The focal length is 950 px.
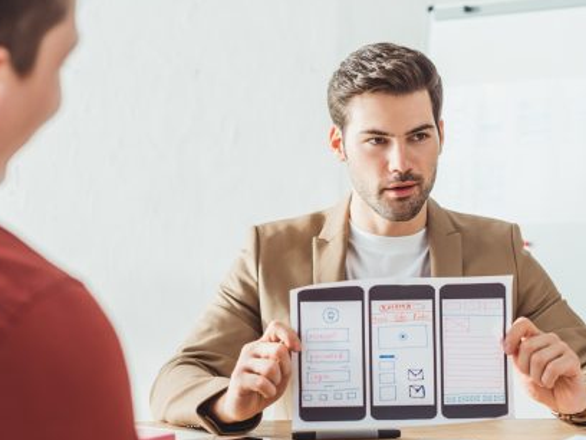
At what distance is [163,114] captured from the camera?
3.74m

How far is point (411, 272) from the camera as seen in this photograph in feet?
7.29

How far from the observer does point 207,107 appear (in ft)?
12.2

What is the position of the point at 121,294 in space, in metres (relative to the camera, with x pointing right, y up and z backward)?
(-0.67, -0.29, -3.77)

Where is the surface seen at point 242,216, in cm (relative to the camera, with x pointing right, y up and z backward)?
(-20, 1, -368)

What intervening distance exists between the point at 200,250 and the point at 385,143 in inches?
65.1

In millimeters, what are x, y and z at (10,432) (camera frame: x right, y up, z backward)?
(-187, -141, -644)

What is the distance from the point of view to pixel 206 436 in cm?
166

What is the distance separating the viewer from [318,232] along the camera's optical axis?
2.26m

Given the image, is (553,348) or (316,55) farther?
(316,55)

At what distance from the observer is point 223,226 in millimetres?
3703

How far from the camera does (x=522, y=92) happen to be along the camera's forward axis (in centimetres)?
300

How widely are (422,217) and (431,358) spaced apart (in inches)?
27.4

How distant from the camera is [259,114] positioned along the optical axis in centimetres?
367

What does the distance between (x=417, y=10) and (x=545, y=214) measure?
0.98 metres

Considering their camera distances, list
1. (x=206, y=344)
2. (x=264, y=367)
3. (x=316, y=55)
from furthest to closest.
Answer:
(x=316, y=55), (x=206, y=344), (x=264, y=367)

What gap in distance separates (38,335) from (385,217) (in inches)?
63.0

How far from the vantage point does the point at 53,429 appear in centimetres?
66

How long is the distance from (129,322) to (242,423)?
2.10 m

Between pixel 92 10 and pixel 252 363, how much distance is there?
2.53m

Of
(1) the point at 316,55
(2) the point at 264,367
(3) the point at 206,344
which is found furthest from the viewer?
(1) the point at 316,55

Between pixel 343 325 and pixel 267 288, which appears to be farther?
pixel 267 288

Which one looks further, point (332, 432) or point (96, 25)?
point (96, 25)
